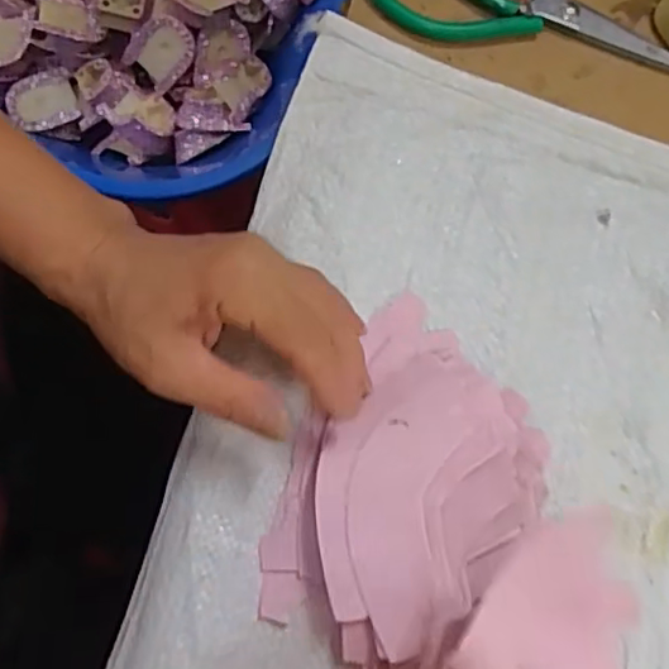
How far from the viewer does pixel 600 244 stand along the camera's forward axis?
0.41 m

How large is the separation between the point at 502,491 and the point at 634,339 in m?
0.11

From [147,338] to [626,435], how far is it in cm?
23.9

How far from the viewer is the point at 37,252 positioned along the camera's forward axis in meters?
0.32

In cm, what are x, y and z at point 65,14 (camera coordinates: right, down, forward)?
(-20.2, -24.0, 52.1)

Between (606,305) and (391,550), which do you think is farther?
(606,305)

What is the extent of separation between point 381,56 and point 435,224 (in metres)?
0.10

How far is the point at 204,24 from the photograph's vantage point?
0.51 m

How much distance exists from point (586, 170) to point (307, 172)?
154mm

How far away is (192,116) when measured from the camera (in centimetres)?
51.7

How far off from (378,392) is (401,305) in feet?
0.15

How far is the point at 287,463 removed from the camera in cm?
37.3

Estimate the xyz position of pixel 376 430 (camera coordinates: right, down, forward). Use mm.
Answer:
(19, 41, 360)

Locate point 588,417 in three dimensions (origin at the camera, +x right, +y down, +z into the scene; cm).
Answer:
(12.5, 3.7, 39.1)

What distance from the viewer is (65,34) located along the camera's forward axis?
19.77 inches

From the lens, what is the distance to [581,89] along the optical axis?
16.27 inches

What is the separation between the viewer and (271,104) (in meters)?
0.52

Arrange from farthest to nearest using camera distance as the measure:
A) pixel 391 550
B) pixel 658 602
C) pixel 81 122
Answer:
pixel 81 122 > pixel 658 602 > pixel 391 550

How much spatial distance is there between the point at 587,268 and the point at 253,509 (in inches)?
8.25

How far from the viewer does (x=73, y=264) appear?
0.32m

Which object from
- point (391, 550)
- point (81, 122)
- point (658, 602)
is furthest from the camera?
point (81, 122)

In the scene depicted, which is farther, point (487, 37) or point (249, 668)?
point (487, 37)
